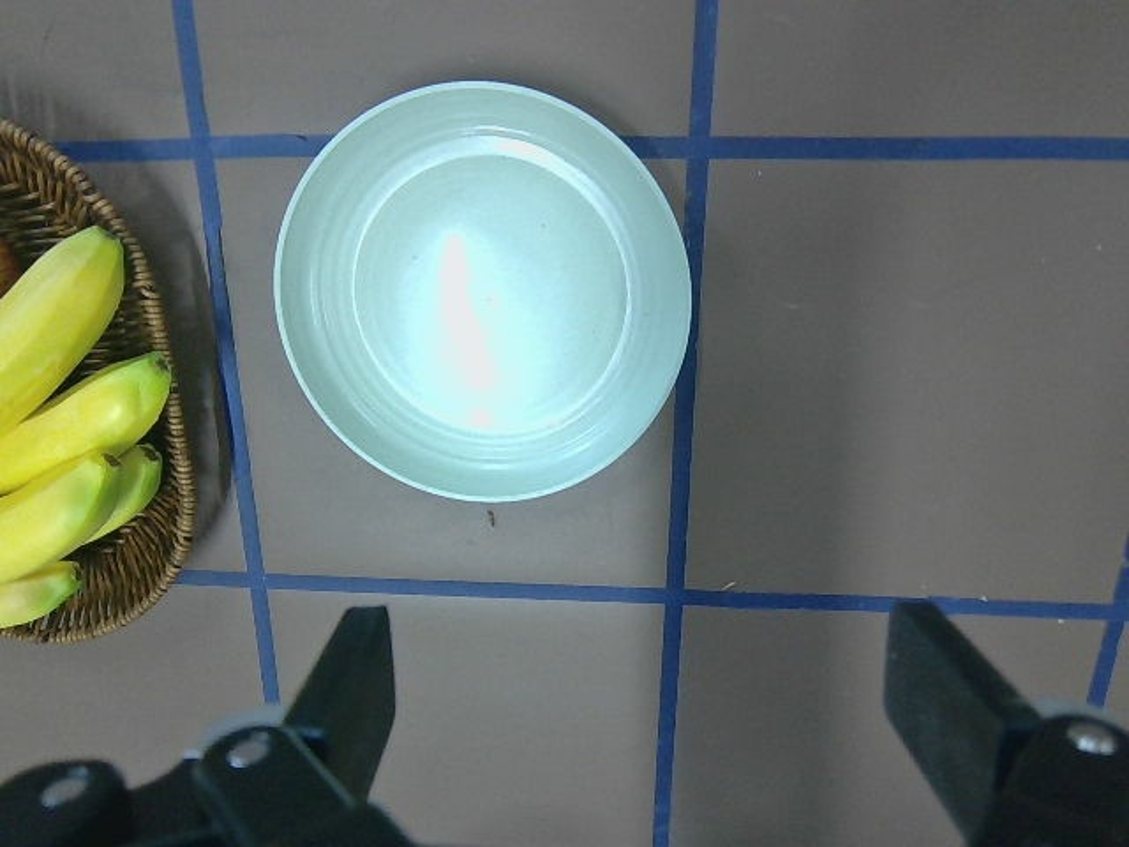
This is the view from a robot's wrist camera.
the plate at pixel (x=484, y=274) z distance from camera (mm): 402
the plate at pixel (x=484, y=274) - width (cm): 20
